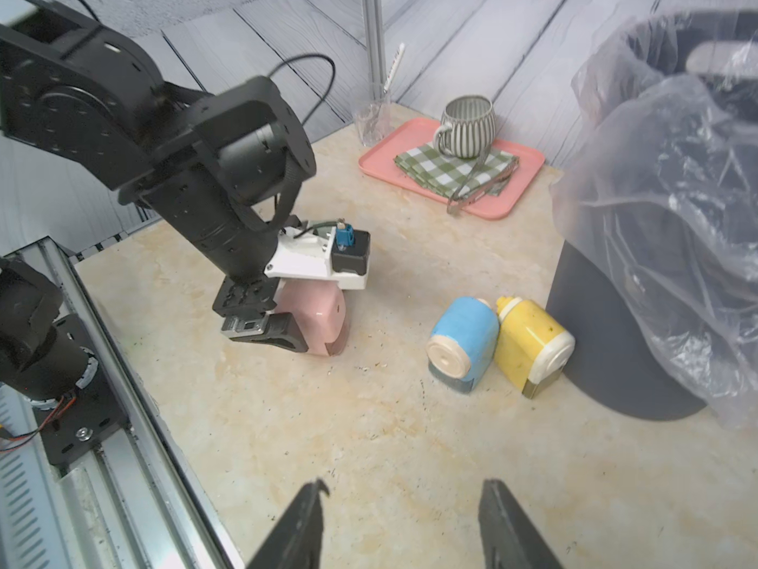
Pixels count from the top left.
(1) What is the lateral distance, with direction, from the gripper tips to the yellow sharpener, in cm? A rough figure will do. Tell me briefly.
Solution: Measured left/right from the fingertips, the yellow sharpener sits 13 cm to the right.
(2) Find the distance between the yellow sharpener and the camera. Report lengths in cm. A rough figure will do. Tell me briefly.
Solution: Along the camera's viewing axis, the yellow sharpener is 35 cm out.
